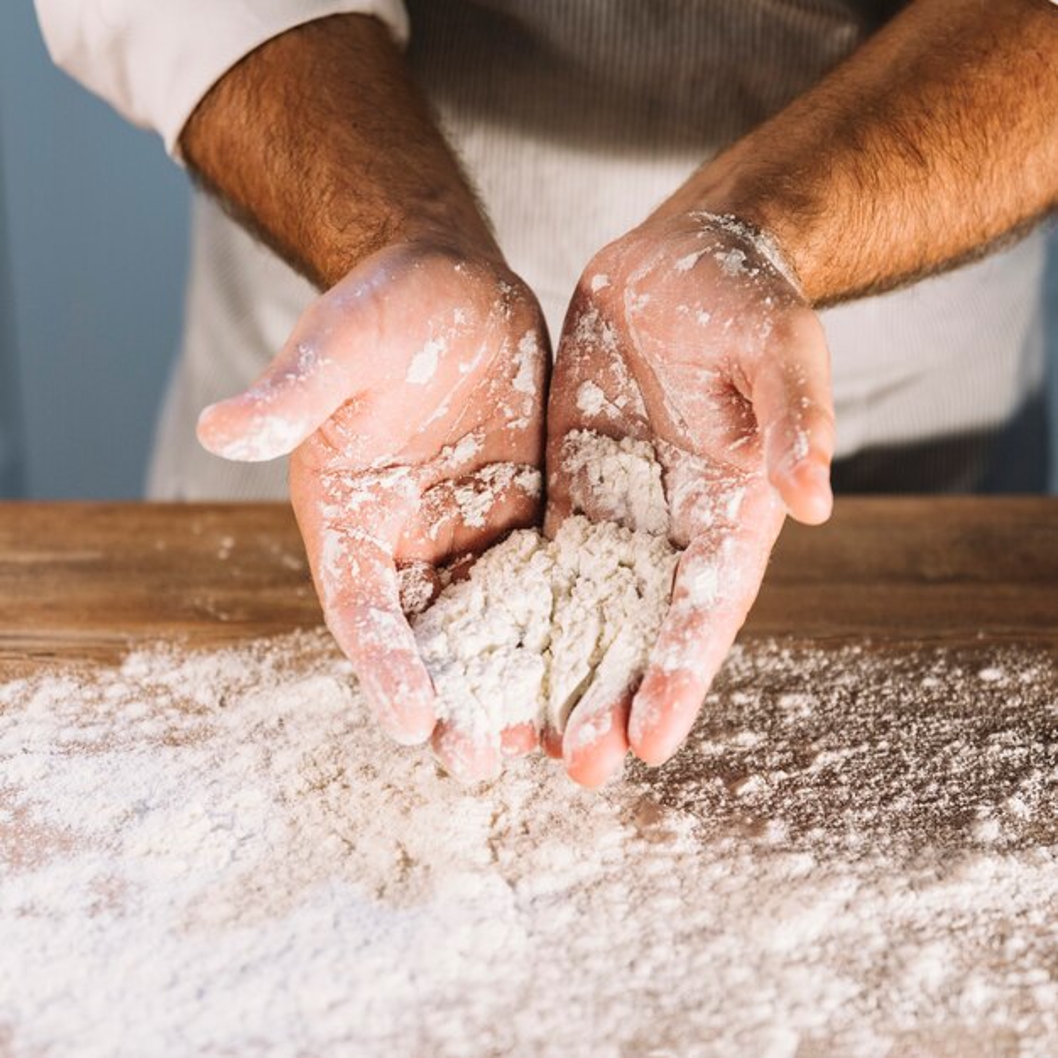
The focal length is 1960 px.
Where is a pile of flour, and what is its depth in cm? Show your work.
Location: (558, 604)
Opposite edges: (460, 729), (659, 469)
Size in pixels = sqrt((659 - 460)^2 + (729 - 469)^2) = 327 px
True size ≈ 10.3 cm
Distance = focal length * true size / size in pixels = 1960 * 10.3 / 327 = 61.7 cm
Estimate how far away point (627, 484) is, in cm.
64.5
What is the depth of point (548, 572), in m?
0.63
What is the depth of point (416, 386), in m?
0.62
